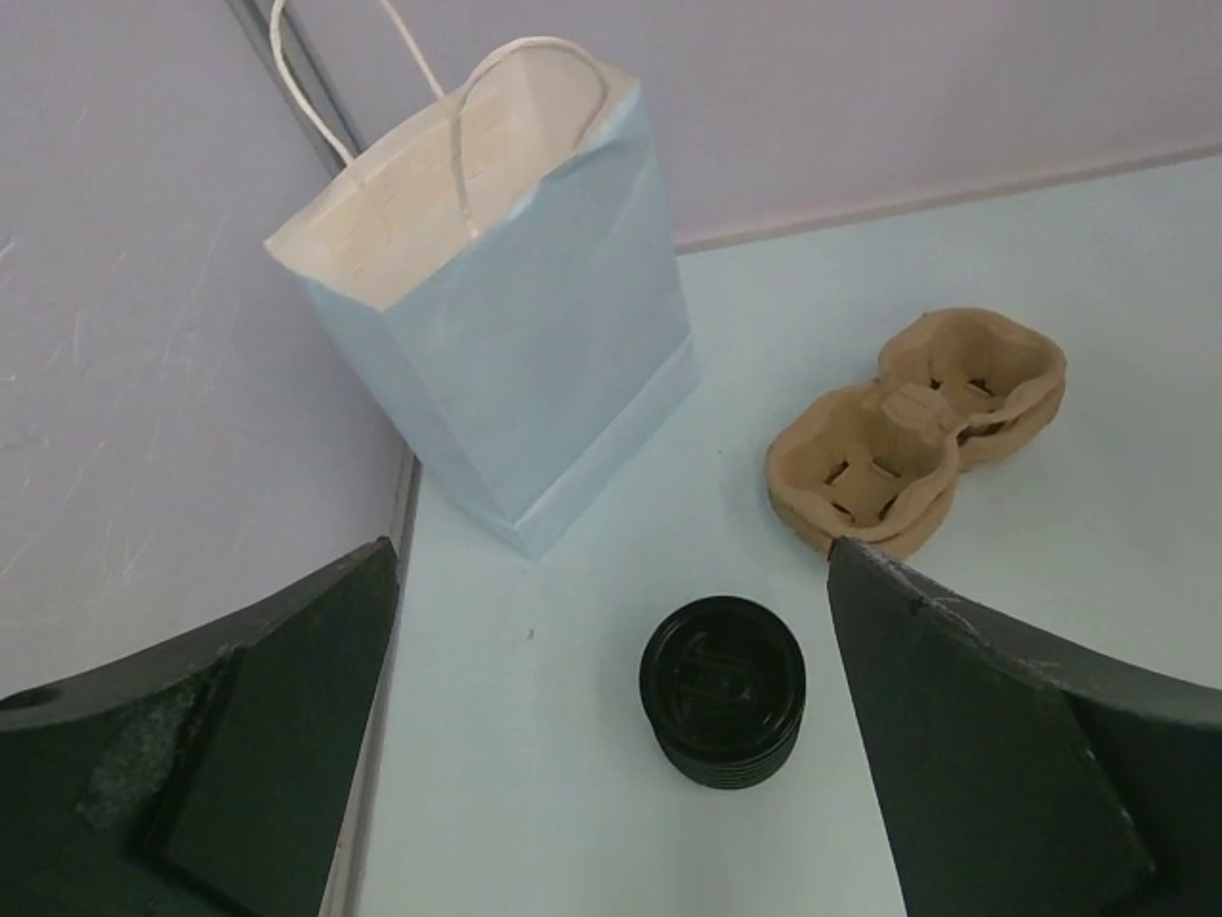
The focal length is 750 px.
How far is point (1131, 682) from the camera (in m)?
0.076
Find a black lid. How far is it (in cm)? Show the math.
Position in the image: (722, 673)
Endpoints: (642, 692), (804, 692)
Span in pixels = 804 - 642 = 162 px
Physical span ≈ 8.6 cm
Distance = focal length × physical span / span in pixels = 750 × 8.6 / 162 = 39.8 cm
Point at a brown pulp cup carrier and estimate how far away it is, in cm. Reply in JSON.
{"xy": [969, 383], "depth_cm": 53.8}
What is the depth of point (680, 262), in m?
0.719
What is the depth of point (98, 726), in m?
0.064
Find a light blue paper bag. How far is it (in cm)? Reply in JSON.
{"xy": [485, 268], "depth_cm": 38.2}
